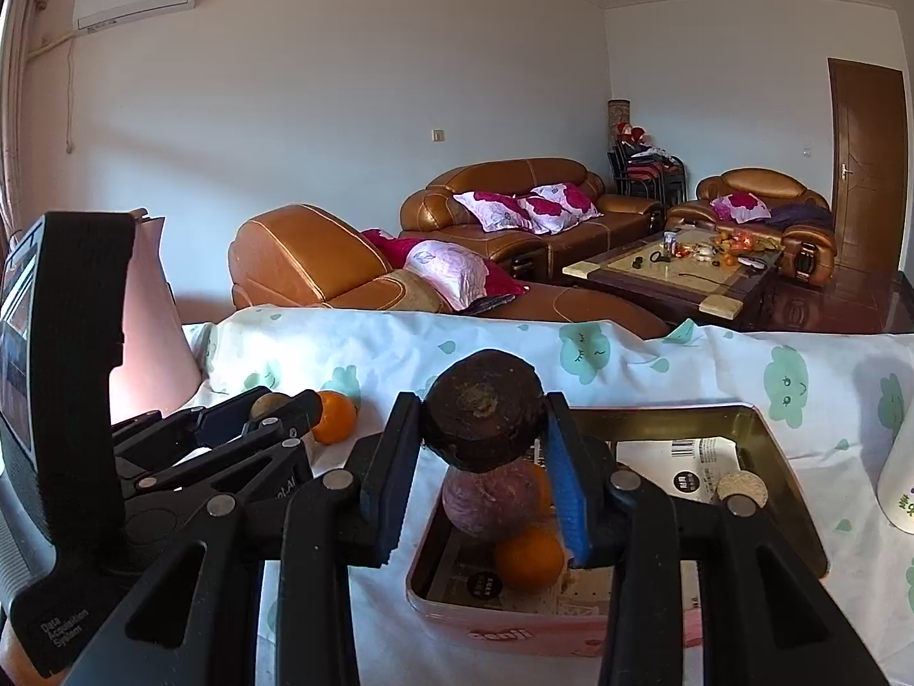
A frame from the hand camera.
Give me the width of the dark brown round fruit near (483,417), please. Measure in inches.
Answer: Around 1.5 in
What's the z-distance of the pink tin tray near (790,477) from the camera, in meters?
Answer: Around 0.154 m
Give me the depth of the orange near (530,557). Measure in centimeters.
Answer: Around 16.4 cm
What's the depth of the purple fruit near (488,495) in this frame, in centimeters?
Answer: Around 16.7 cm
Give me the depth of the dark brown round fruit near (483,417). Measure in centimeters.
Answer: Around 10.9 cm
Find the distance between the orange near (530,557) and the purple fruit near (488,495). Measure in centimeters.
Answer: Around 4.2 cm
